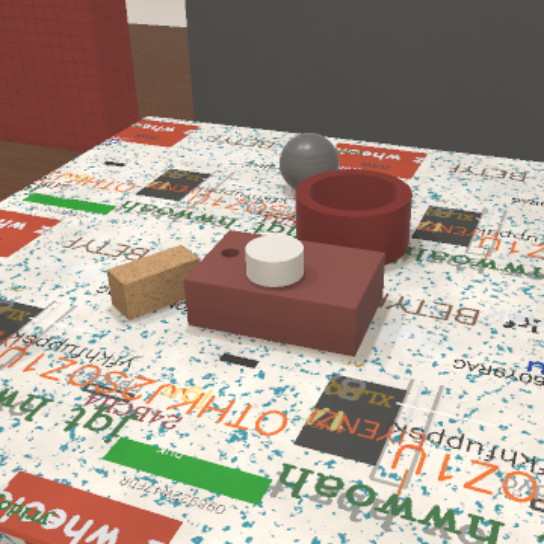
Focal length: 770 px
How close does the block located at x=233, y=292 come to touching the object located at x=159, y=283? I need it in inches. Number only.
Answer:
0.3
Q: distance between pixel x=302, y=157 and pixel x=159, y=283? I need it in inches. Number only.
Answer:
8.8
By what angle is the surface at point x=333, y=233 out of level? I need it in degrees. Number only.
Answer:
90
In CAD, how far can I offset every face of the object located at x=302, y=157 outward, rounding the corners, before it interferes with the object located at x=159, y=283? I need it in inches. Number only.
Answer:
6.8
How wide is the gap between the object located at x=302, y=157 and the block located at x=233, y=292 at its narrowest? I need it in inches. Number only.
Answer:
5.8
